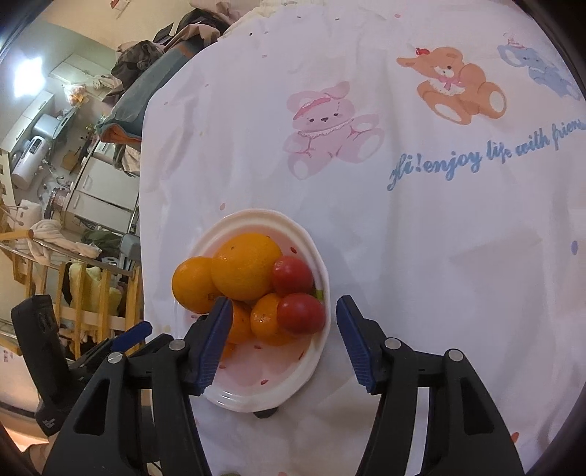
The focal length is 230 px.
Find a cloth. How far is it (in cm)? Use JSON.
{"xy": [440, 207], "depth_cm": 13.3}
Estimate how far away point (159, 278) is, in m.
0.276
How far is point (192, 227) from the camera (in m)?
0.299
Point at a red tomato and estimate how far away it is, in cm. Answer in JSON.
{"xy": [300, 313], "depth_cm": 14.1}
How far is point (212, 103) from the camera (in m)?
0.377
